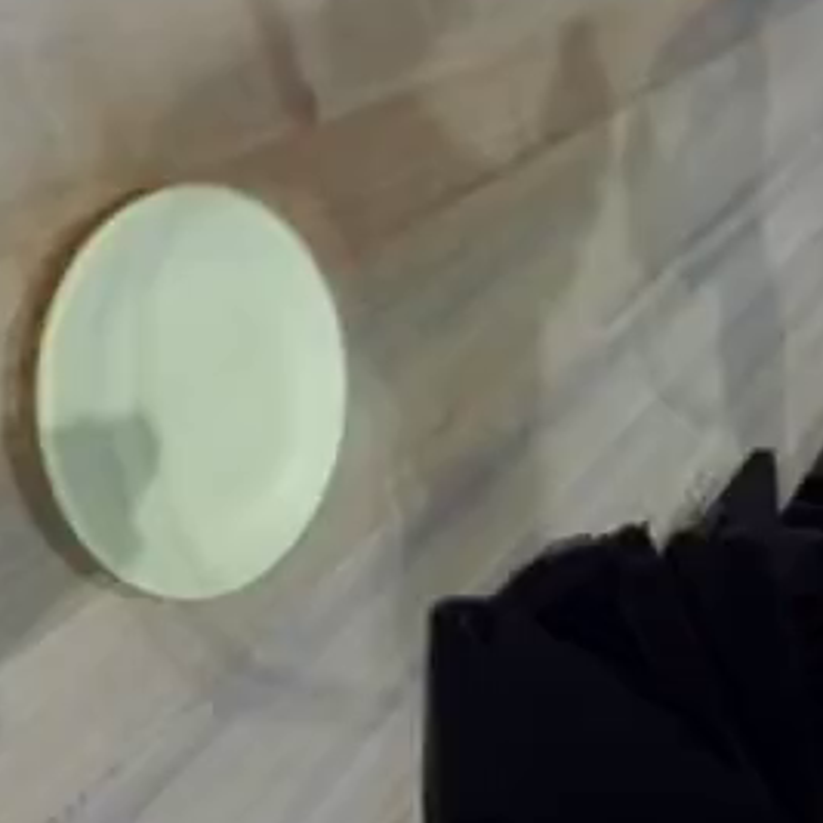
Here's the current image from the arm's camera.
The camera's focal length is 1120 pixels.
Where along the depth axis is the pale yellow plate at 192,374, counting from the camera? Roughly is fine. Approximately 32cm.
